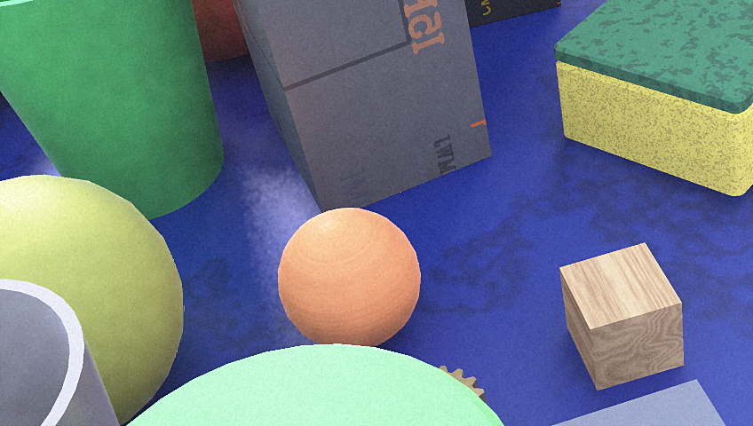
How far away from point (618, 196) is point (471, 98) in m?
0.06

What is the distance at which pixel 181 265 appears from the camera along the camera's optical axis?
375 mm

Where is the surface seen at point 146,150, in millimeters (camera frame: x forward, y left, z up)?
(377, 81, 22)

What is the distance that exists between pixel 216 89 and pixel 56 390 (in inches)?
9.10

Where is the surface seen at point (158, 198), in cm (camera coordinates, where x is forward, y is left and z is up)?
(39.2, 8.0, 0.5)

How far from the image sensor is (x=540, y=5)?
450 mm

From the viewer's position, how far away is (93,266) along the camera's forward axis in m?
0.28

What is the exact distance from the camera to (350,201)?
373 millimetres

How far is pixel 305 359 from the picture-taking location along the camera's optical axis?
169mm

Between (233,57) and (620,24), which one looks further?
(233,57)

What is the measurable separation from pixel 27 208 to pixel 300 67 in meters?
0.10

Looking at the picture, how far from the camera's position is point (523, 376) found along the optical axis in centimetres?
30.5

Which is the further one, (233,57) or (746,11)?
(233,57)

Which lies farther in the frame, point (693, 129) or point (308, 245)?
point (693, 129)

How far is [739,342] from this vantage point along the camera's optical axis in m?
0.30

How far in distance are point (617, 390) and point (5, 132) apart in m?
0.30

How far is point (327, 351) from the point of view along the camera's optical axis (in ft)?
0.56
